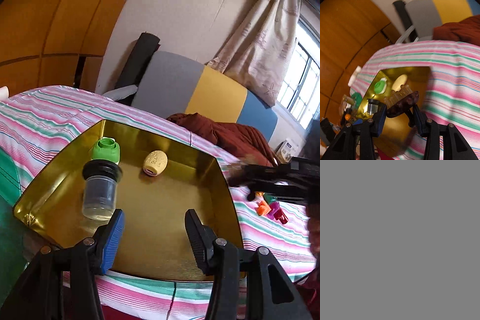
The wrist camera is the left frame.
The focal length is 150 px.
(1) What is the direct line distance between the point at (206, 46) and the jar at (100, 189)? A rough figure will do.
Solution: 139 centimeters
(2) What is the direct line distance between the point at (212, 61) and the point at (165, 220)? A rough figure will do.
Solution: 131 centimeters
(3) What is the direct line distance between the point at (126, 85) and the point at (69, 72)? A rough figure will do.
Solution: 47 centimeters
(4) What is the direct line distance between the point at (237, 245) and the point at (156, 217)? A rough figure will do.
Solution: 13 centimeters
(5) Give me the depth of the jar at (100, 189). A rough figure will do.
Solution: 17 centimeters
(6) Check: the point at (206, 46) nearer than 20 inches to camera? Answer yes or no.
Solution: no
